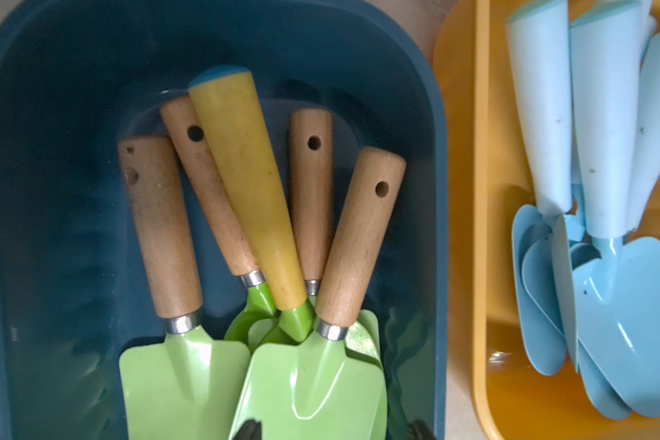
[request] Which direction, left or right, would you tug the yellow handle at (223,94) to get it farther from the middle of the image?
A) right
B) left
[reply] B
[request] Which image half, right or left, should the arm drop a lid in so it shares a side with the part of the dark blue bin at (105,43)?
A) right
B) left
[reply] B
